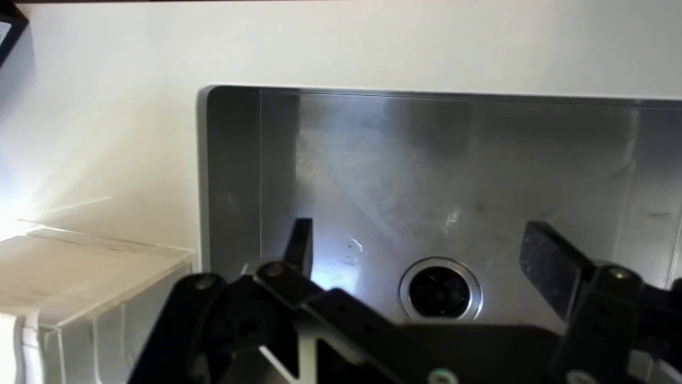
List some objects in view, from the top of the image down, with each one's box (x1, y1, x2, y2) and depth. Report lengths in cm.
- black box: [0, 0, 28, 66]; 43.0 cm
- stainless steel sink: [199, 86, 682, 330]; 57.1 cm
- clear plastic container: [0, 223, 194, 384]; 32.1 cm

